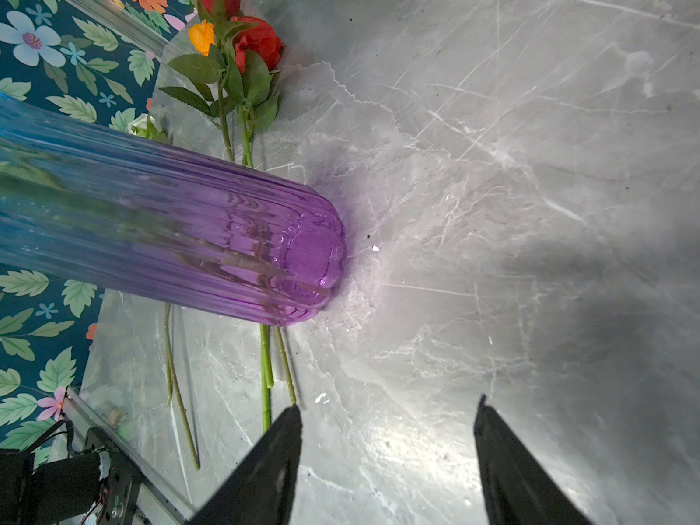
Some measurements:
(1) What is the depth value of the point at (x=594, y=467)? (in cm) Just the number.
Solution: 11.9
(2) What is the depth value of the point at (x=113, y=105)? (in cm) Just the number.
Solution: 71.1
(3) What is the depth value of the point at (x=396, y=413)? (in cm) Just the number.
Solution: 18.6
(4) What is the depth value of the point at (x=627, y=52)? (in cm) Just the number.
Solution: 13.4
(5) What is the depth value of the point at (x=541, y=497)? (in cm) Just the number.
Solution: 5.7
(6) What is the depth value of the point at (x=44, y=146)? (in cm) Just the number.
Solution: 15.6
